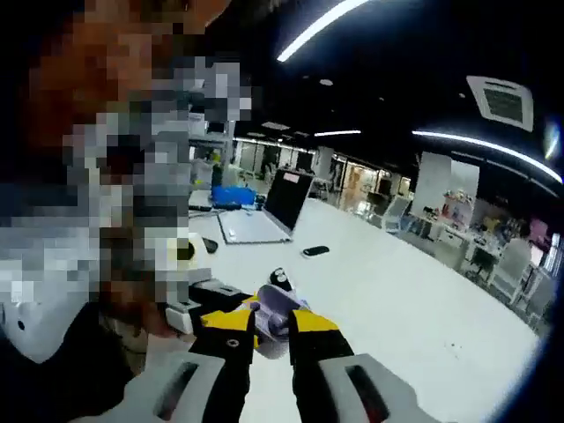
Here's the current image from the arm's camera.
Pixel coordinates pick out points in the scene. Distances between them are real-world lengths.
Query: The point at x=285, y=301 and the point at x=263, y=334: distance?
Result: 3.4 centimeters
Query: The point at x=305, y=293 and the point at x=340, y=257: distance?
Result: 27.4 centimeters
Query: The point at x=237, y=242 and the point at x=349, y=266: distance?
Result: 39.2 centimeters
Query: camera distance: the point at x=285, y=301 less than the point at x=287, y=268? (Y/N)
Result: Y
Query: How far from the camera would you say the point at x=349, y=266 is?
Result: 58.2 centimeters
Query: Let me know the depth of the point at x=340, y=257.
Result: 63.9 centimeters
